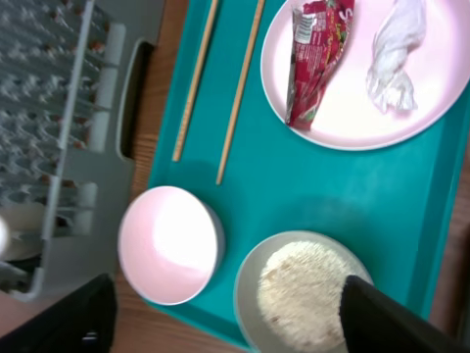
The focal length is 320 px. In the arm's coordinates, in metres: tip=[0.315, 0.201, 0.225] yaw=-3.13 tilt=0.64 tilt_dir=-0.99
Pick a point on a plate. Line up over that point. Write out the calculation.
Plate: pixel (446, 89)
Where the gripper would land: (312, 236)
Gap right in the picture ~ 0.110 m
Gap up in the picture ~ 0.125 m
Picture right, in the arm's axes = (cos(yaw), sin(yaw)) = (cos(-3.13), sin(-3.13)) = (-1.000, -0.012)
Picture up, in the arm's axes = (-sin(yaw), cos(yaw)) = (0.012, -1.000)
Move = gap right * picture right + gap up * picture up = 0.110 * (-1.000, -0.012) + 0.125 * (0.012, -1.000) = (-0.108, -0.126) m
Goal = tip + move = (0.315, 0.201) + (-0.108, -0.126) = (0.207, 0.075) m
Distance to move = sqrt((-0.108)**2 + (-0.126)**2) = 0.166 m
Lined up before the move (within 0.02 m)? 0.166 >= 0.02, so no
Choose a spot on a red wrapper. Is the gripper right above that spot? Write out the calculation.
Red wrapper: pixel (313, 59)
Where the gripper would land: (312, 236)
Gap right in the picture ~ 0.003 m
Gap up in the picture ~ 0.168 m
Picture right, in the arm's axes = (cos(yaw), sin(yaw)) = (cos(-3.13), sin(-3.13)) = (-1.000, -0.012)
Picture up, in the arm's axes = (-sin(yaw), cos(yaw)) = (0.012, -1.000)
Move = gap right * picture right + gap up * picture up = 0.003 * (-1.000, -0.012) + 0.168 * (0.012, -1.000) = (-0.001, -0.168) m
Goal = tip + move = (0.315, 0.201) + (-0.001, -0.168) = (0.314, 0.033) m
Distance to move = sqrt((-0.001)**2 + (-0.168)**2) = 0.168 m
Lined up (within 0.02 m)? 0.168 >= 0.02, so no
